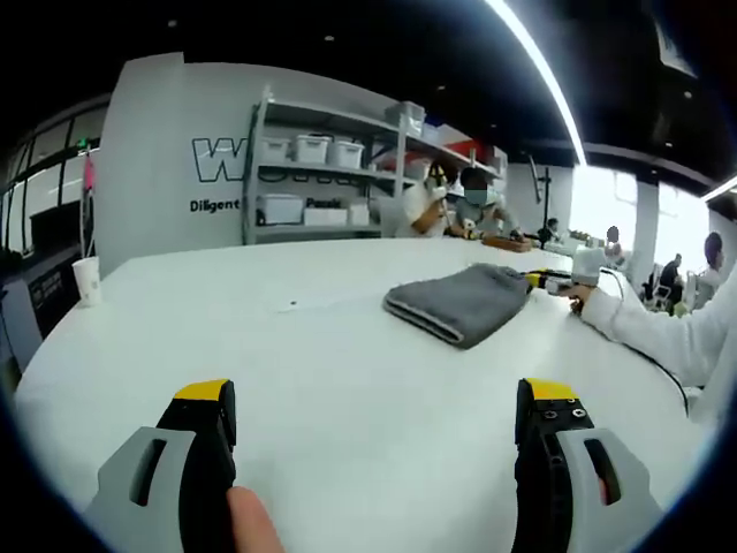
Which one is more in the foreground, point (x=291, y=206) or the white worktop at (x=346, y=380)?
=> It's the white worktop at (x=346, y=380).
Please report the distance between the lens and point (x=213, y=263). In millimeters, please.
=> Maybe 577 mm.
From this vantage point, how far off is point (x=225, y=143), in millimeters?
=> Point (x=225, y=143) sits about 1842 mm away.
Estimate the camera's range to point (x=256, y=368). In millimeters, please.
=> It's about 210 mm away.
